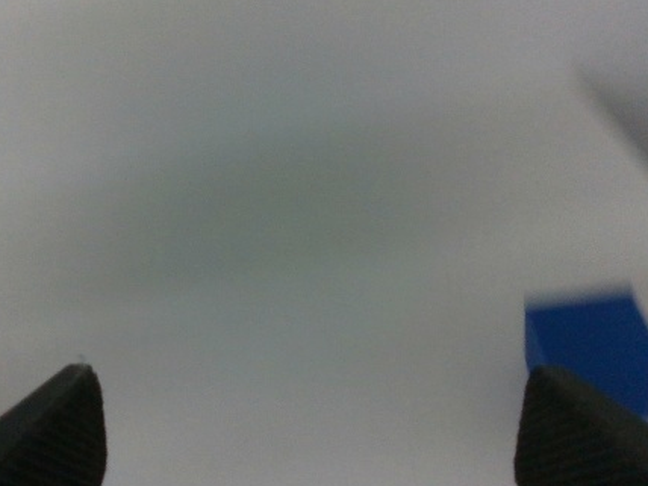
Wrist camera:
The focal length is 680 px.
Prompt: What's the camera's distance to point <46, 373>? (in meters) Answer in JSON.
Response: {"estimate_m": 0.423}

Prompt: how far point <485, 20> from point <158, 394>
(in meters) Answer in JSON.
Response: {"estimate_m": 0.408}

Prompt: Point <26, 6> nearer to the lens than point <158, 394>? Answer in JSON.
Response: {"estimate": false}

Prompt: Tell me the distance between the camera and point <473, 135>. (in meters) Answer in JSON.
Response: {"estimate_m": 0.525}

Prompt: camera distance: point <615, 223> less than point <430, 81>? Answer in JSON.
Response: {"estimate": true}

Prompt: Compute the depth of point <485, 20> in camera coordinates. (in meters) Answer in JSON.
Response: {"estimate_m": 0.588}

Prompt: Find the real distance, not the image one, between point <430, 81> and point <46, 373>. (in meters) Answer in JSON.
Response: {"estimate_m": 0.374}

